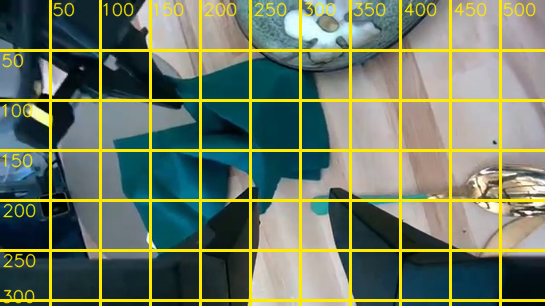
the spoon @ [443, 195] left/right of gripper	Right
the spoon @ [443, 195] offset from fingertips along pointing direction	117 millimeters
